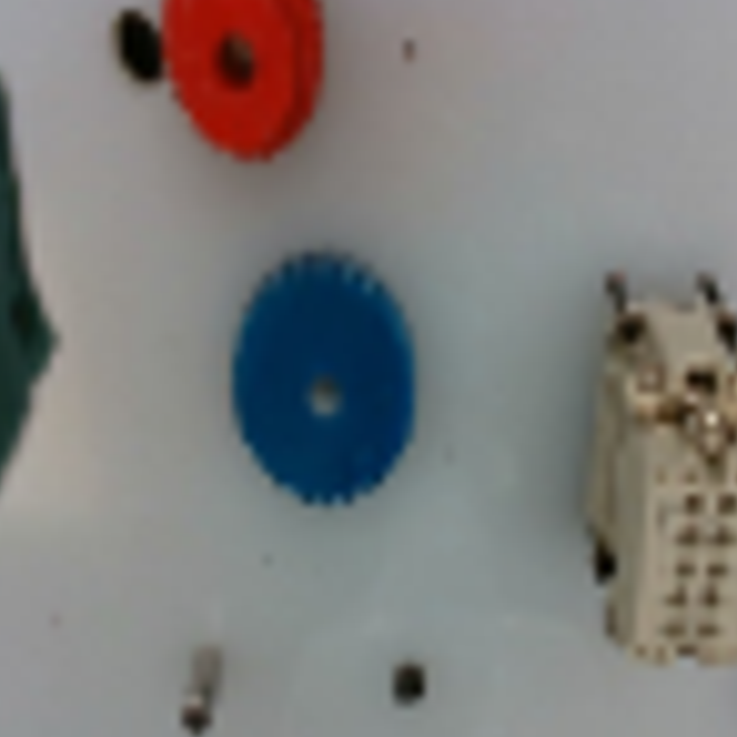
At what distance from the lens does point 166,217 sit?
26.8 centimetres

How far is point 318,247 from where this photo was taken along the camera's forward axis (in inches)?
9.90

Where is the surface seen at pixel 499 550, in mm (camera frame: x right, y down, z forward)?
(48, 66, 271)

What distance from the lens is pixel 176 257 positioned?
271mm

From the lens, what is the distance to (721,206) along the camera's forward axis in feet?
0.728

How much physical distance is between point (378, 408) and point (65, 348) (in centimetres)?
13.0

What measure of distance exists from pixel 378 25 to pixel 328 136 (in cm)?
3.9

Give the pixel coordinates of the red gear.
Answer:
(237,35)

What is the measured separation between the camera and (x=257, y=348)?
25.7 cm

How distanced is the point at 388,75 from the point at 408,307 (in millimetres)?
75

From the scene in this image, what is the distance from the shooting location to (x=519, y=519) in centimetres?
26.6

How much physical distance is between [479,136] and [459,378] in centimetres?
8.0

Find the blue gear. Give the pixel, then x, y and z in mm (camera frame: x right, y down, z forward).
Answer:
[318,378], at (-17, 3, 256)

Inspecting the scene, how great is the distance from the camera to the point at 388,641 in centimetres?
28.9

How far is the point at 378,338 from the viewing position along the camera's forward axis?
24.9cm

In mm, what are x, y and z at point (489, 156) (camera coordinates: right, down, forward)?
(38, -67, 233)
